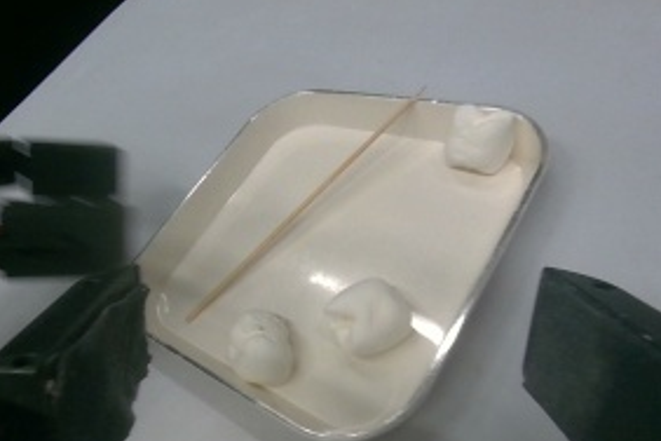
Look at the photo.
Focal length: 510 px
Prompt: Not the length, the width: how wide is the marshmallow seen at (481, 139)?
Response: Around 2.5 cm across.

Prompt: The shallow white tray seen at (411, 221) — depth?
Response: Its depth is about 21.4 cm.

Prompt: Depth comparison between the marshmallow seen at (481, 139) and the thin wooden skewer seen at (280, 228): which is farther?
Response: The thin wooden skewer.

